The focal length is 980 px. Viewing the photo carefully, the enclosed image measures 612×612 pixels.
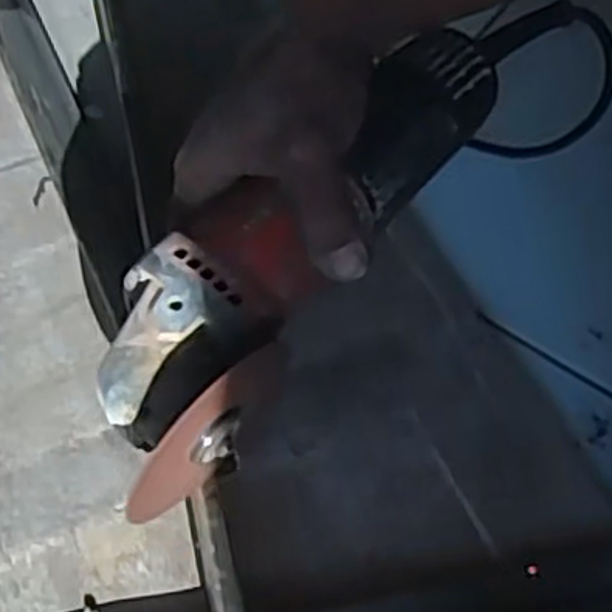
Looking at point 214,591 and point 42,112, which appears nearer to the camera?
point 214,591

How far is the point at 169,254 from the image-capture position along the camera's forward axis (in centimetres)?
42.2

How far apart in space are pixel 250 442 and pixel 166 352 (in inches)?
5.39

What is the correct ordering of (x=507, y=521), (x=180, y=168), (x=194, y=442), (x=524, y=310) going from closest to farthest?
(x=194, y=442) → (x=180, y=168) → (x=507, y=521) → (x=524, y=310)

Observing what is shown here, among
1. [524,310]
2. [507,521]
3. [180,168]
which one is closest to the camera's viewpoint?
[180,168]

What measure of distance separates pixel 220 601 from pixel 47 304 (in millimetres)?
217

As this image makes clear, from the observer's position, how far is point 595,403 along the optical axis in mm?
583

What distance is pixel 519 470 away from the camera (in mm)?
541

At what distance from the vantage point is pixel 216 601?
0.437m

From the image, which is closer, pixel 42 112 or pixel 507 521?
pixel 507 521

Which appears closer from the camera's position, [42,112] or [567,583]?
[567,583]

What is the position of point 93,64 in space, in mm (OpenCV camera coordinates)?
(-146, -165, 673)

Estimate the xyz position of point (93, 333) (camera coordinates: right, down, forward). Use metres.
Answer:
(-0.123, 0.016, 0.558)

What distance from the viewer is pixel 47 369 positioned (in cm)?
54.0

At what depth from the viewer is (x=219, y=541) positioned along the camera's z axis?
449 mm

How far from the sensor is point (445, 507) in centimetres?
52.5

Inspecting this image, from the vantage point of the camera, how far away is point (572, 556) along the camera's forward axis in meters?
0.509

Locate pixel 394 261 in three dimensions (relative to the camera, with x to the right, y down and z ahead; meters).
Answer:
(0.049, -0.025, 0.589)

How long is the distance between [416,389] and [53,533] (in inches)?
8.38

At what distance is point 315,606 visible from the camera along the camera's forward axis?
1.563 feet

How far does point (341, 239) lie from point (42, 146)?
0.264 meters

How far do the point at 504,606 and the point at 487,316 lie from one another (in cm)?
18.4

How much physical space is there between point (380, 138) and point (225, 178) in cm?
7.0
